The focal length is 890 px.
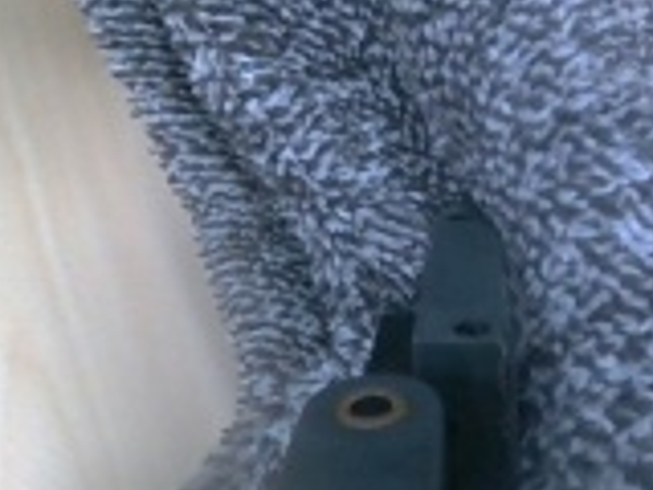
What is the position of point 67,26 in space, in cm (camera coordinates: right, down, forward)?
(-7.4, -6.5, 28.0)

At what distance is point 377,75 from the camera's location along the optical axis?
11.4 cm

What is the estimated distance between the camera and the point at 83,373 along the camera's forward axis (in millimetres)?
215

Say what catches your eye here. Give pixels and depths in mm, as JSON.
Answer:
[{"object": "grey terry cloth", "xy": [467, 71], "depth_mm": 98}]

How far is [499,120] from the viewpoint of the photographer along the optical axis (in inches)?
3.73

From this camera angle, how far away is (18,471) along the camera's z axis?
0.21 meters

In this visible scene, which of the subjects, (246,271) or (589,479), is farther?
(246,271)

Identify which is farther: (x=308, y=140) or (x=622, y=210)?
(x=308, y=140)

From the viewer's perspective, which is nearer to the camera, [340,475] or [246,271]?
[340,475]

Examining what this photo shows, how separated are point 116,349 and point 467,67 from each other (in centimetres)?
14.0

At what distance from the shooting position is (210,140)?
0.12m

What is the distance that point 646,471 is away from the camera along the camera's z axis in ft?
0.24

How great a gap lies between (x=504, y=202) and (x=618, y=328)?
0.064 ft

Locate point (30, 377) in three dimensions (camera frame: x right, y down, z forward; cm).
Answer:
(-6.5, 3.0, 22.0)

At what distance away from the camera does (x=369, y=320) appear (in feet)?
0.34

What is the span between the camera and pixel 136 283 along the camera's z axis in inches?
8.78

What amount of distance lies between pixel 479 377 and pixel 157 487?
13.7 cm

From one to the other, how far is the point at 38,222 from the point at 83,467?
7.0 centimetres
